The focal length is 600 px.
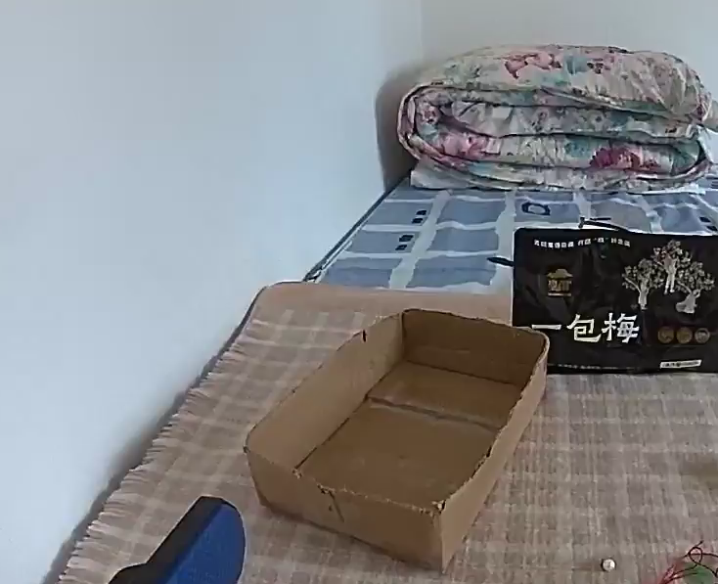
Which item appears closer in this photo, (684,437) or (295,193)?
(684,437)

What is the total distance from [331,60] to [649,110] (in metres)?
0.69

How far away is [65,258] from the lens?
0.47 meters

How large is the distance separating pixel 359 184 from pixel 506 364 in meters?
0.74

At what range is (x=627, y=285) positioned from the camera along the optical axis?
22.10 inches

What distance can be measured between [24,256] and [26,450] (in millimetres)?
148

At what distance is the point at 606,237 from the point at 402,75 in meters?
1.11

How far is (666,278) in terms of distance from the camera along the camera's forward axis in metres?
0.55

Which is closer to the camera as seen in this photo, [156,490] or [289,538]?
[289,538]

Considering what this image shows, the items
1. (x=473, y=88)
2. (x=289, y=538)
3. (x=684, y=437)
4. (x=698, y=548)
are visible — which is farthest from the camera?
(x=473, y=88)

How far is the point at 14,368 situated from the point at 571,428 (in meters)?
0.48

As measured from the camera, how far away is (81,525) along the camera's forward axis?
0.47 metres

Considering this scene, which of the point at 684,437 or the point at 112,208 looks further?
the point at 112,208

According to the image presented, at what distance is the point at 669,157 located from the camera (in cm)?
122.5

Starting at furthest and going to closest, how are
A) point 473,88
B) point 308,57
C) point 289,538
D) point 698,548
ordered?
1. point 473,88
2. point 308,57
3. point 289,538
4. point 698,548

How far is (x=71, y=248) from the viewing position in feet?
1.56

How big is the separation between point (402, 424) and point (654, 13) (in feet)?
5.07

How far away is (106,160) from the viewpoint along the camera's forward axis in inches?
20.03

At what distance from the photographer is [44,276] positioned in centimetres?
44.3

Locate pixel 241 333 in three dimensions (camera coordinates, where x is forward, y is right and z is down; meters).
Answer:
(0.744, -0.148, 0.049)

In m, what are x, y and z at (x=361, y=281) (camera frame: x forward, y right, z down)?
(0.917, 0.003, -0.017)

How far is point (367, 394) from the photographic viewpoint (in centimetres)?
59.0

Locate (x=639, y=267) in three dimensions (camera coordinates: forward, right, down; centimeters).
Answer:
(55.4, 27.7, -2.7)
